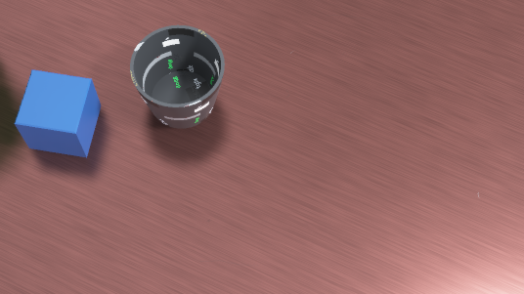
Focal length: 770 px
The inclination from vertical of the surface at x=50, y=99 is 90°.
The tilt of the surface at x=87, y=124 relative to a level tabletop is 90°.
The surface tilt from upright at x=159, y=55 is 9°.
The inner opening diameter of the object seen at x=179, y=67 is 5.7 cm.
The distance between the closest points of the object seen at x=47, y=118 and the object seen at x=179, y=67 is 2.7 cm.
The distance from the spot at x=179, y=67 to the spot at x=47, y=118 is 10.5 cm.
